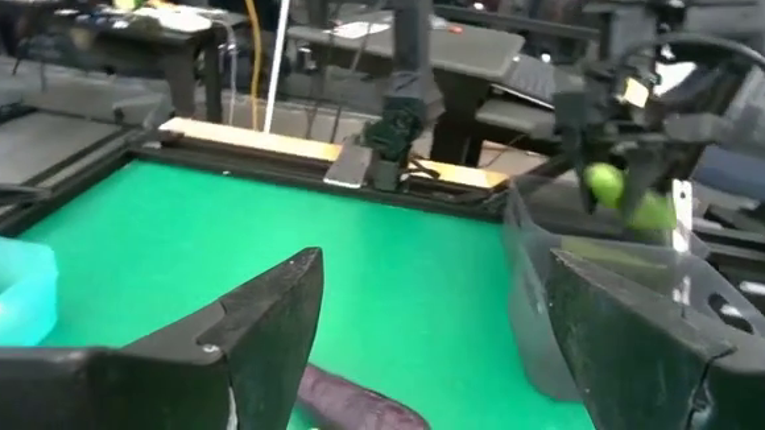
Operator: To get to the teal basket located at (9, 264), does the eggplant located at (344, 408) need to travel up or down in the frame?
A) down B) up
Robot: B) up
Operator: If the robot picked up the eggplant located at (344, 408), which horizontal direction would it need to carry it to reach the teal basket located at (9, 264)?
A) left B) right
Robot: A) left
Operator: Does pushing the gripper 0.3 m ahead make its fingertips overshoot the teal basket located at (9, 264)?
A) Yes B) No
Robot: A) Yes
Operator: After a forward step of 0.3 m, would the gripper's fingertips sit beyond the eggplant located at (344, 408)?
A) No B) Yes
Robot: B) Yes
